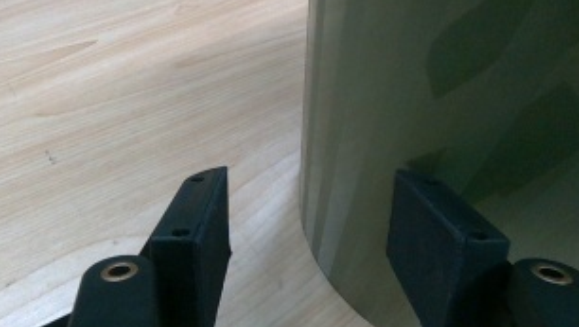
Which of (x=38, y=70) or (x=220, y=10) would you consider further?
(x=220, y=10)

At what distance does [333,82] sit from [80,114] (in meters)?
0.179

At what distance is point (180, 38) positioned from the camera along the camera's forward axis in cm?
29.8

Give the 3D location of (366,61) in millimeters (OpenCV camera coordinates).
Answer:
(21, -28, 116)

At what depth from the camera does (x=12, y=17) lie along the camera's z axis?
29.6cm

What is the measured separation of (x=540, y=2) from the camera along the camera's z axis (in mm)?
69

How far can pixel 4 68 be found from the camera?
0.862 feet

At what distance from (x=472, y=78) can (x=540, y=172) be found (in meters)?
0.024

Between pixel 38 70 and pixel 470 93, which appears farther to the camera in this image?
pixel 38 70

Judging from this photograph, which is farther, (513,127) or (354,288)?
(354,288)

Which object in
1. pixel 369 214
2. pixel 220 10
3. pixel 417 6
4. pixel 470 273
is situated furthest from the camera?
pixel 220 10

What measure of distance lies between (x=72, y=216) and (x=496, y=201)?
191 millimetres

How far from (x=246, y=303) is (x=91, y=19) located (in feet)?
0.798

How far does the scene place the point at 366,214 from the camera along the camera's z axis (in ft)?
0.460

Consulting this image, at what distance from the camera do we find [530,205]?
0.090m

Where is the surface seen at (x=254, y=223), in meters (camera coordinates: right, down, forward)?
(-0.018, 0.031, 0.210)

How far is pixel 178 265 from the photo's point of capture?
7.5cm

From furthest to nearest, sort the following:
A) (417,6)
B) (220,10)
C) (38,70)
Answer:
(220,10)
(38,70)
(417,6)

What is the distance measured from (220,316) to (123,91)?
0.159 metres

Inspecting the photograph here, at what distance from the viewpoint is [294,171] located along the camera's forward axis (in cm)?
23.4

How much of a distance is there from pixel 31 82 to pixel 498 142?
0.274 metres

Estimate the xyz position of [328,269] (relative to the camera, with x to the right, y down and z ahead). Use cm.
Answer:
(1.8, 5.0, 19.0)

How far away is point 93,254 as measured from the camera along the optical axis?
19.0 centimetres
